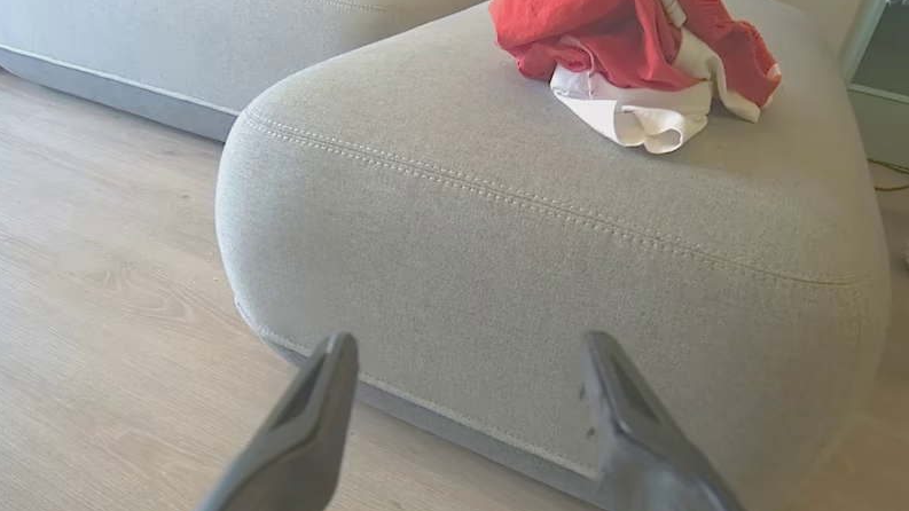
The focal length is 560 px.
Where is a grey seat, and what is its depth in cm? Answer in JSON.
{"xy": [445, 225], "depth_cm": 42.3}
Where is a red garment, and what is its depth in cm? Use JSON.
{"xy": [577, 18], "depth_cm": 40.6}
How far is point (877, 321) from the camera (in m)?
0.378
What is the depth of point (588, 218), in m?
0.388
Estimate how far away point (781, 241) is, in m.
0.367
